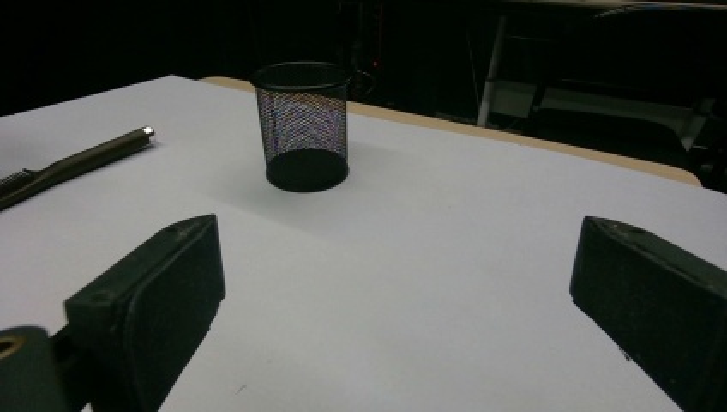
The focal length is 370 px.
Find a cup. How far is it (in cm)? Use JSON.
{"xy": [304, 124], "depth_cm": 31.2}
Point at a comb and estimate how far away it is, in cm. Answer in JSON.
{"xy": [78, 160], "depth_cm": 36.0}
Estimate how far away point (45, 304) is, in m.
0.23
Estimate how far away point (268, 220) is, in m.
0.31
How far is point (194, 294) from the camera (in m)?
0.07
